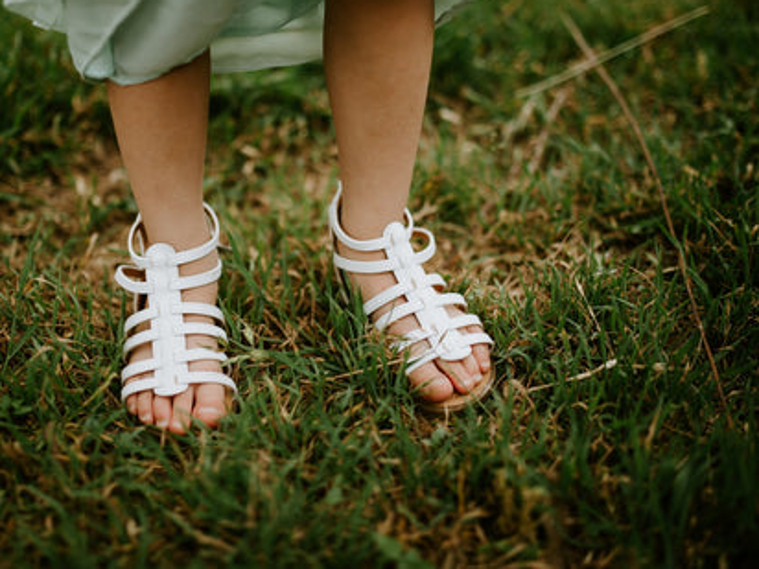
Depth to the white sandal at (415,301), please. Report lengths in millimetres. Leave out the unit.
459

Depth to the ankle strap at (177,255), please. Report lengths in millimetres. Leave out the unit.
450

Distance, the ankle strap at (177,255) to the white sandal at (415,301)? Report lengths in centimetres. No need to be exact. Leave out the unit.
15

